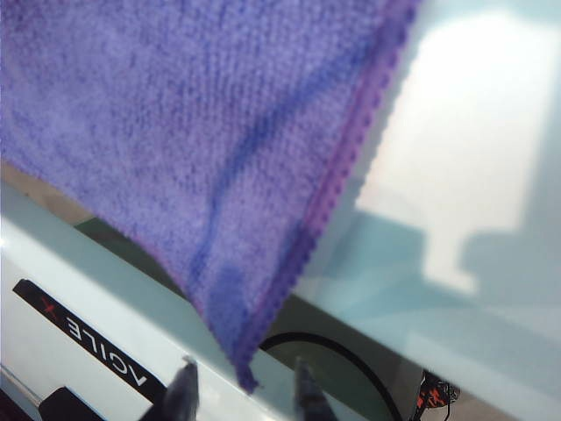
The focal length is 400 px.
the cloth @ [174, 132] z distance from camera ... 9.5 centimetres
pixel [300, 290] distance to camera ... 10.2 centimetres
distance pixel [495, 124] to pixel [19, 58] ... 12.6 centimetres
